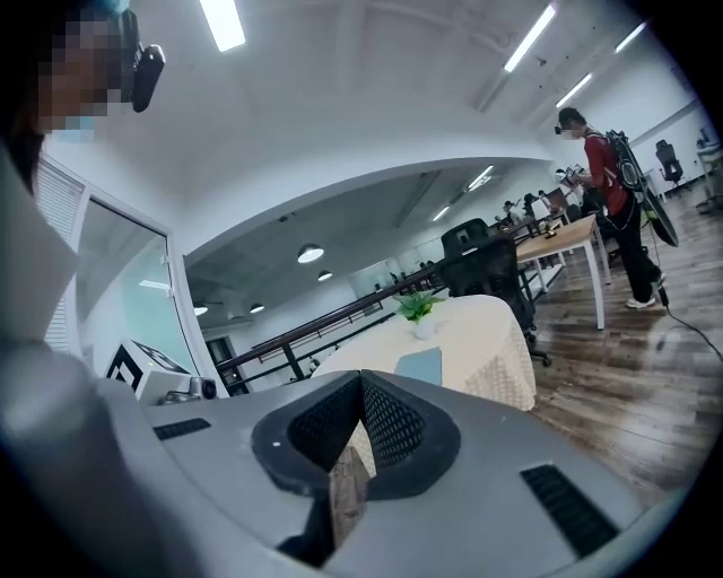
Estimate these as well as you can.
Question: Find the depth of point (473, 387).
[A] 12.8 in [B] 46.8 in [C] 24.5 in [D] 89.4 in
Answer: [A] 12.8 in

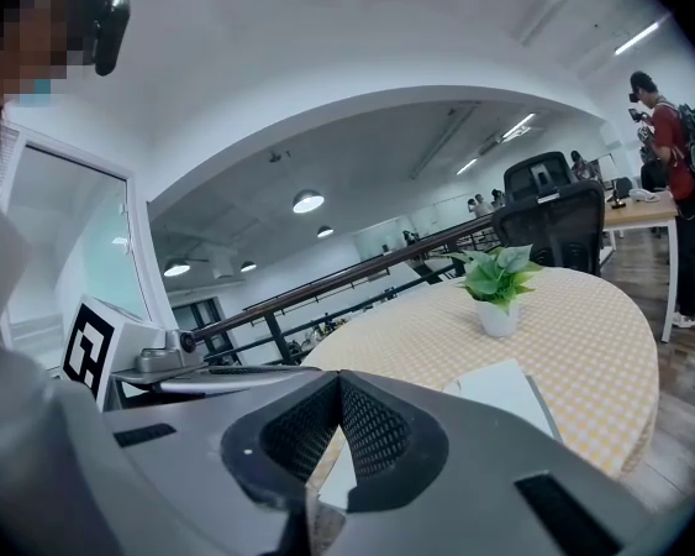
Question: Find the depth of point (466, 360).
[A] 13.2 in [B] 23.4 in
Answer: [A] 13.2 in

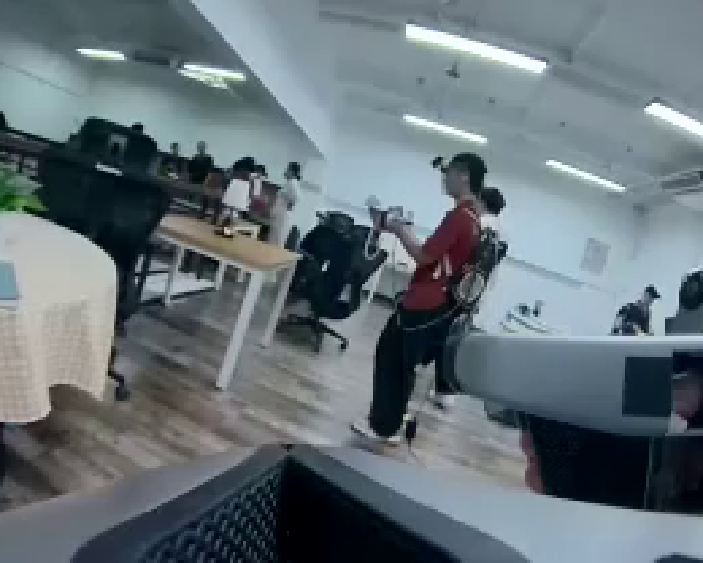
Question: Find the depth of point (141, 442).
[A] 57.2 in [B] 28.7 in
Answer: [A] 57.2 in

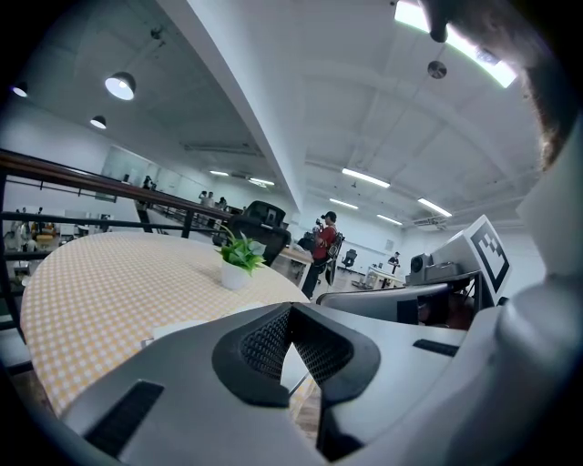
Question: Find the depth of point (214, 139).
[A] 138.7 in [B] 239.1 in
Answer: [A] 138.7 in

